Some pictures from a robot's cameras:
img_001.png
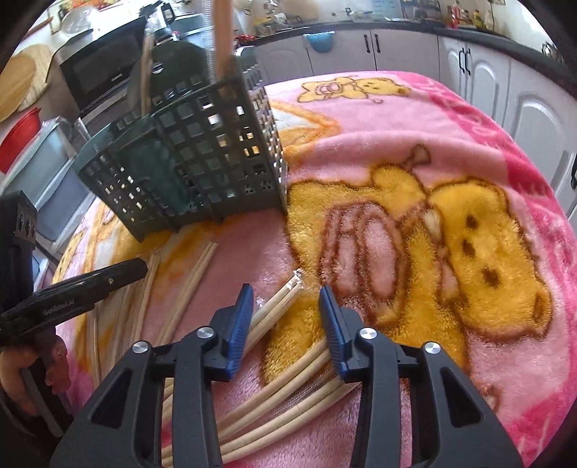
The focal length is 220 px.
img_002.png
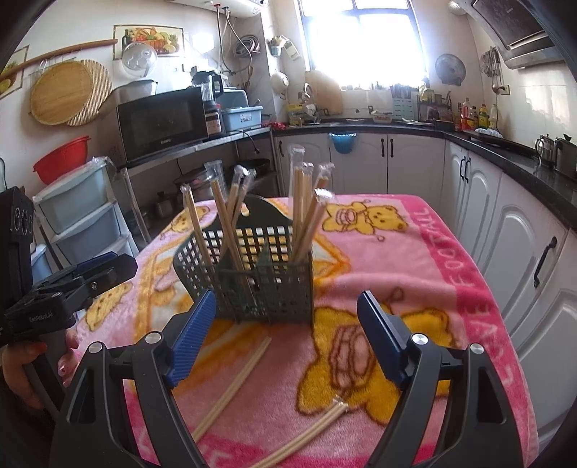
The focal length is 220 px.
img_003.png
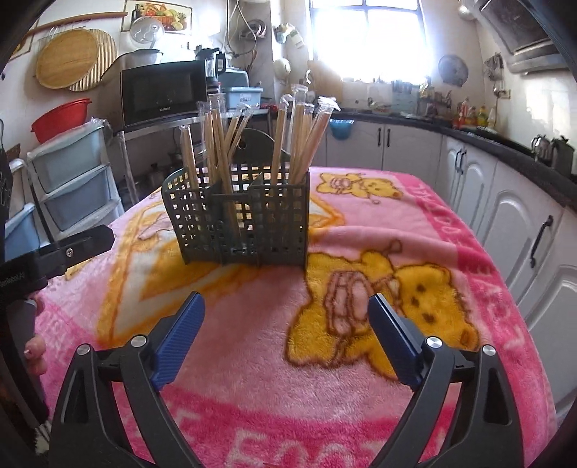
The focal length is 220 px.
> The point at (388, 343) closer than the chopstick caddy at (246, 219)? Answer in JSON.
{"result": true}
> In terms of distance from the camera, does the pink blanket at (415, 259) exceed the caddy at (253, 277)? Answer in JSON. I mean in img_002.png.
{"result": true}
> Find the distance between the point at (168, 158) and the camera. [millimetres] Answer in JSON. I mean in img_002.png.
{"result_mm": 823}
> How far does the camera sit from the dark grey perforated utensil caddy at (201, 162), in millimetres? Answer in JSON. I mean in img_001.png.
{"result_mm": 138}
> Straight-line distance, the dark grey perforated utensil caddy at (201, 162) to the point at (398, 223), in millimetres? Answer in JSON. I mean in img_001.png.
{"result_mm": 140}
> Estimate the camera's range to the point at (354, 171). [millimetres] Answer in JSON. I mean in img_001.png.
{"result_mm": 180}
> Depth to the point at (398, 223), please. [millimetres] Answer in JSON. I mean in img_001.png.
{"result_mm": 137}
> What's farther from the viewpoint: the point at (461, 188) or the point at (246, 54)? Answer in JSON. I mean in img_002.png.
{"result": "point at (246, 54)"}
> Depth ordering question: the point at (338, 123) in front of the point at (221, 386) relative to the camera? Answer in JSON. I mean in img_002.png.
{"result": false}
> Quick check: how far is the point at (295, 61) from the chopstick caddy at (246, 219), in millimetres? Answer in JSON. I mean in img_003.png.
{"result_mm": 2173}
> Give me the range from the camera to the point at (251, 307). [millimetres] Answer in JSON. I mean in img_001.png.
{"result_mm": 109}
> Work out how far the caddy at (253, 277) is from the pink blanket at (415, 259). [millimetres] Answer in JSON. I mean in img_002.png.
{"result_mm": 297}
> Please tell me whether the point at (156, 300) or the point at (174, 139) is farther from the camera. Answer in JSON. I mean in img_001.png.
{"result": "point at (156, 300)"}
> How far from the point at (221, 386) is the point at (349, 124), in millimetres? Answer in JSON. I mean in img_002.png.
{"result_mm": 1557}
